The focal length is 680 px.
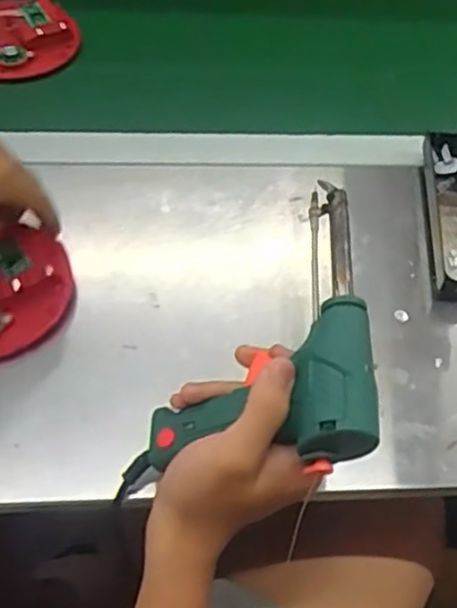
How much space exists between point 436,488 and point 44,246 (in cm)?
33.7

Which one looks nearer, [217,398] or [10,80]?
[217,398]

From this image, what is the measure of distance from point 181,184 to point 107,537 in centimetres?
62.0

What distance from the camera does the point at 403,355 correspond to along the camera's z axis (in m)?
0.499

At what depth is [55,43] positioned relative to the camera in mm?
671

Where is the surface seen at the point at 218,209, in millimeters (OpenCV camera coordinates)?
(-8, -78, 576)

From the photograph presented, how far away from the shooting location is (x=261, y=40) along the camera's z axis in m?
0.712

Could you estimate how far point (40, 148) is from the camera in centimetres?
61.1

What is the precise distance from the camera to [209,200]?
1.904 ft

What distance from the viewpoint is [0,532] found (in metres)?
0.900

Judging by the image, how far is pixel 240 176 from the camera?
1.963 ft

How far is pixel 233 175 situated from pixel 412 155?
16.3cm

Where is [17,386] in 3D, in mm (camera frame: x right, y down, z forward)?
(-145, 57, 478)

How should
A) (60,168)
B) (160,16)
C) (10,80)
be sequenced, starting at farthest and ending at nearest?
(160,16), (10,80), (60,168)

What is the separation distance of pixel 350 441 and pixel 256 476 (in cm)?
5.4

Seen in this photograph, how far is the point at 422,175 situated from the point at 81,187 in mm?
295

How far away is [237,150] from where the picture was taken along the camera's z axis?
0.617 metres

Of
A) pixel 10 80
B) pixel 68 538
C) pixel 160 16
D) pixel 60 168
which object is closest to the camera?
pixel 60 168

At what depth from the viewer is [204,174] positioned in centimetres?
60.1

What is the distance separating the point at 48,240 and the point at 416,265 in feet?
0.949

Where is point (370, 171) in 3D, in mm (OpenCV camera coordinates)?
(127, -117, 608)

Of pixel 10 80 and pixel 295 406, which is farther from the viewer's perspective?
pixel 10 80
